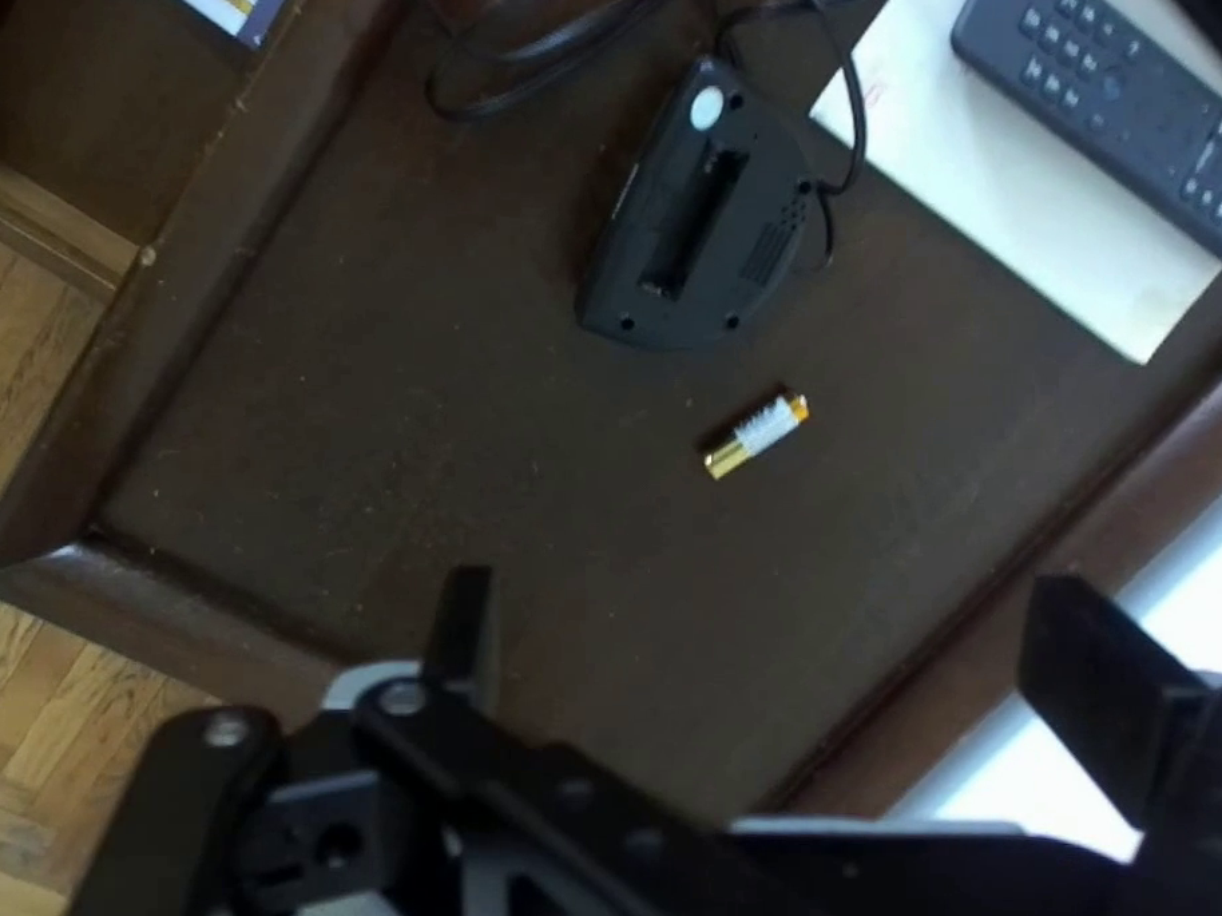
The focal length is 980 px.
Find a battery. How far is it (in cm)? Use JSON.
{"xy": [757, 437], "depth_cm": 41.7}
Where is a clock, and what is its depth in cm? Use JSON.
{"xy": [698, 214], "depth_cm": 34.5}
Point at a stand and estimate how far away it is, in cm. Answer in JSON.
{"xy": [350, 401], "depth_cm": 40.1}
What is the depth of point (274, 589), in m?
0.437
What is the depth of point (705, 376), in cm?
41.3
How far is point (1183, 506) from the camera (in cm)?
43.8
